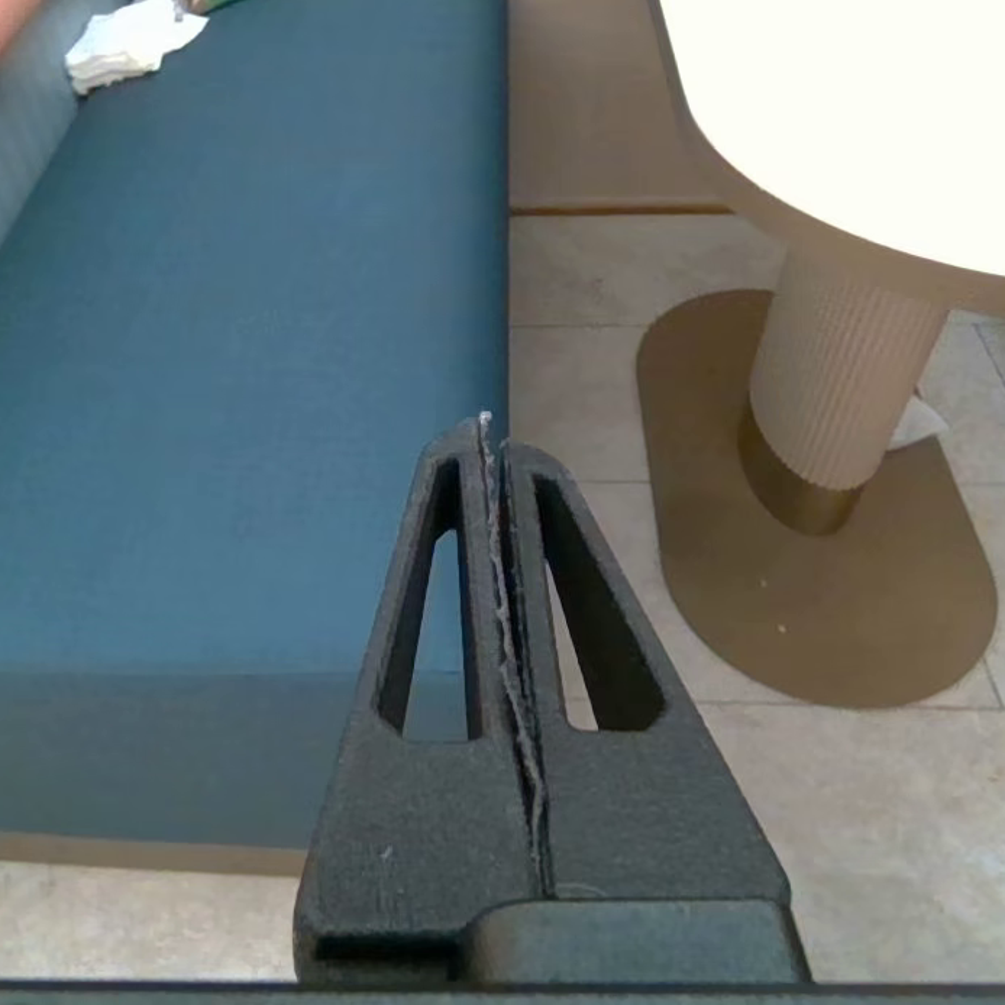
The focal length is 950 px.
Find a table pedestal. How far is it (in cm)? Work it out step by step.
Position in the image: (824, 565)
Opposite edges: (779, 291), (851, 705)
Apparent size = √((851 - 779)² + (705 - 291)²) = 420 px
Real size ≈ 48.0 cm
Distance from the camera = focal length × real size / apparent size = 950 × 48.0 / 420 = 108.6 cm
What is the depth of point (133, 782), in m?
0.705
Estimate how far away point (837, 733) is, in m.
1.039
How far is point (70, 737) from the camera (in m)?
0.645
